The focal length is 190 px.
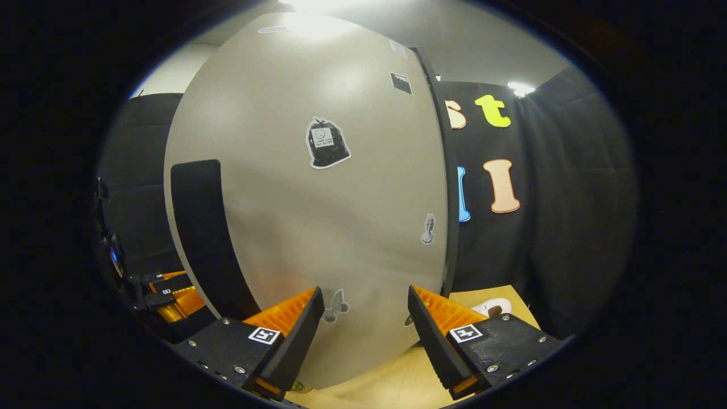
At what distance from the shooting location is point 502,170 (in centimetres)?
74.4

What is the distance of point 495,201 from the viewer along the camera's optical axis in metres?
0.748

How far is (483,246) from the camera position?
0.751 m

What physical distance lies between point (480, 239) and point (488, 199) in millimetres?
232

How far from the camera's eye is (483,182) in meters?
0.784

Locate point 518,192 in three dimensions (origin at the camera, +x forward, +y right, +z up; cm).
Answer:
(69.7, 81.9, 10.0)

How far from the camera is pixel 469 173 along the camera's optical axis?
81.6 cm

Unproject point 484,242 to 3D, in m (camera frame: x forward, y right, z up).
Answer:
(0.749, 0.604, -0.193)

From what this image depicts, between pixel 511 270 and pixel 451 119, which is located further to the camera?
pixel 451 119

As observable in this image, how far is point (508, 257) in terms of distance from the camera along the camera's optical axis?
0.694 metres

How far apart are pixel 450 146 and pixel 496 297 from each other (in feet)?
2.434

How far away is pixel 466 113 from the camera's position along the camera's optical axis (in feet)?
2.743

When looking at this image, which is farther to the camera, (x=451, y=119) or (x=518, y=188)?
(x=451, y=119)

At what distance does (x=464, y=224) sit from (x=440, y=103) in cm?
71.2

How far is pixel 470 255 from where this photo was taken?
767mm

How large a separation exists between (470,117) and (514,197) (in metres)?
0.585
